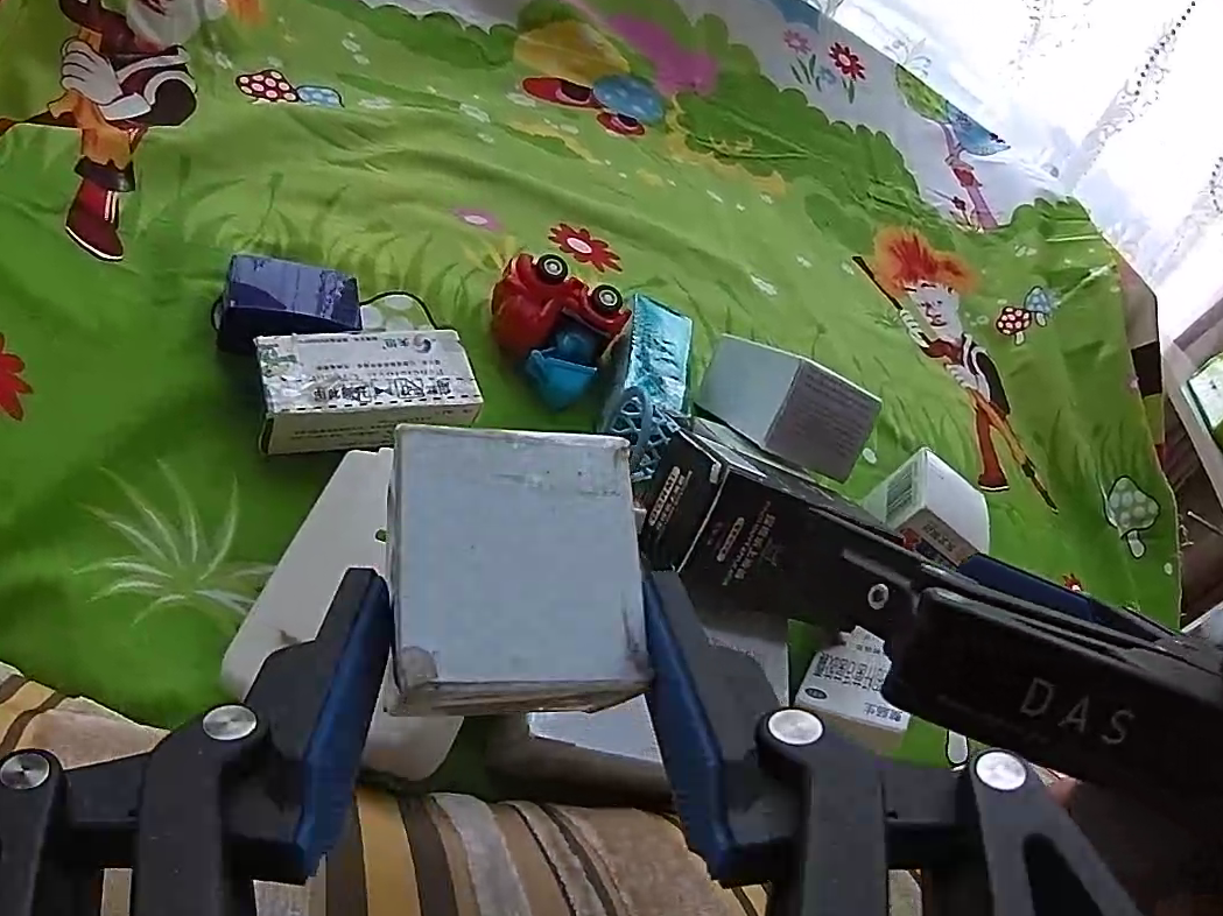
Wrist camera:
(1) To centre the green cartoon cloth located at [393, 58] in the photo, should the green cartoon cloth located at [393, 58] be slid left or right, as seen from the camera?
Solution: right
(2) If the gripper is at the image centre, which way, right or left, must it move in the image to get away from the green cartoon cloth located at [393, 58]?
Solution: right
